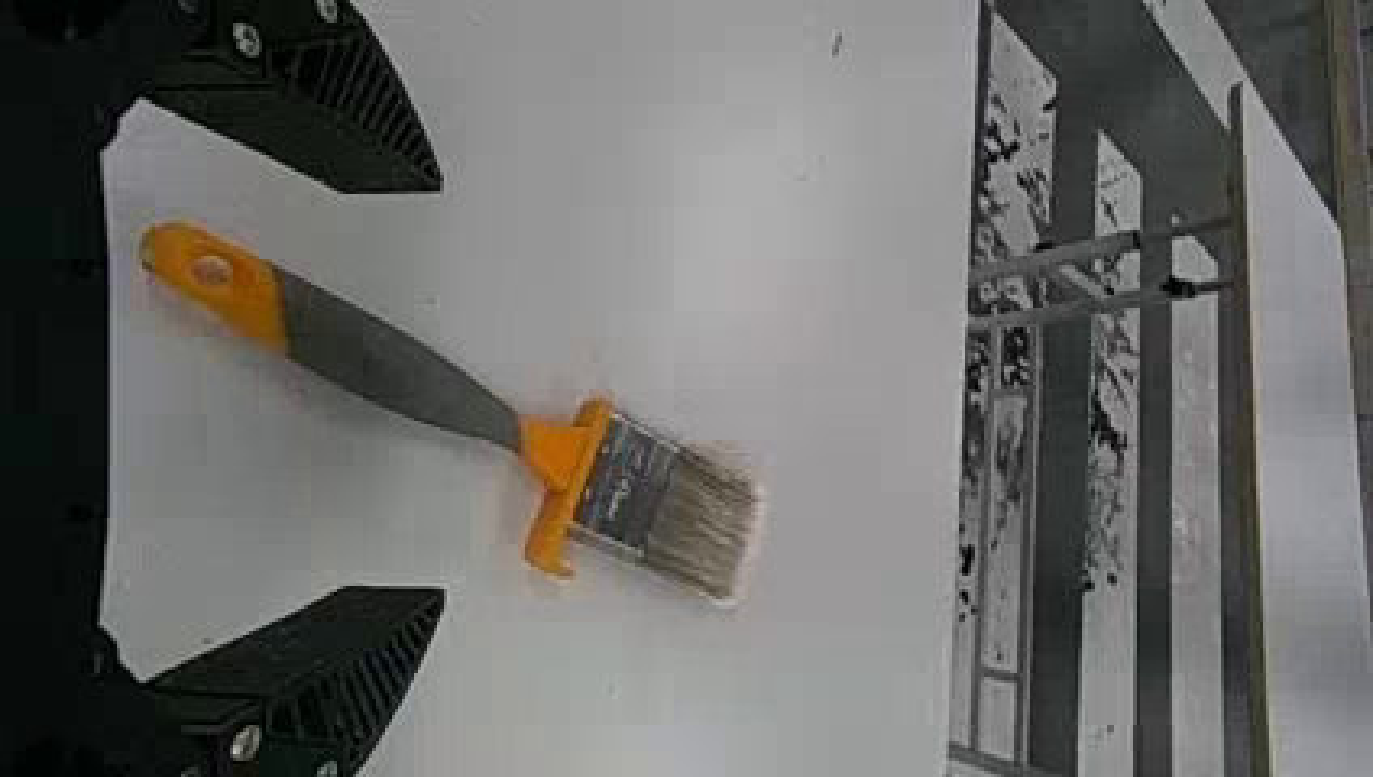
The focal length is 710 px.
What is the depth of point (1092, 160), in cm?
247.9
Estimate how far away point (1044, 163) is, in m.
2.233
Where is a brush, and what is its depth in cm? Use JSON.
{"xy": [649, 500], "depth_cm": 26.7}
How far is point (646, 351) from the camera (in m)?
0.292
